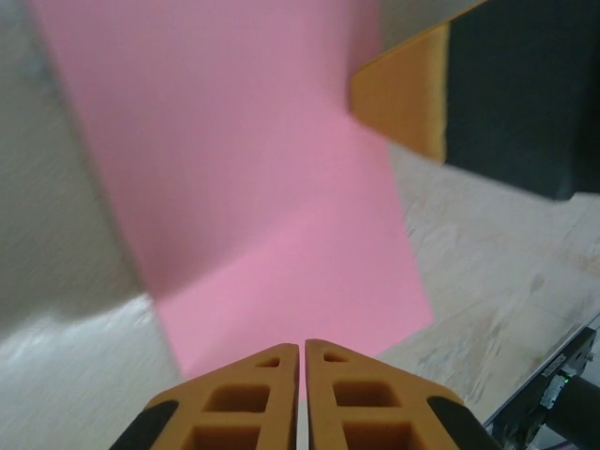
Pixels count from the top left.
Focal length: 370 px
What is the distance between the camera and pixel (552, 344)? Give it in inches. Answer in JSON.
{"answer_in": 14.6}
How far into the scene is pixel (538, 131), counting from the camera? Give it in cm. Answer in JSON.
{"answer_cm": 9.1}
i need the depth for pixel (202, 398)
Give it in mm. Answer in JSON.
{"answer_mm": 65}
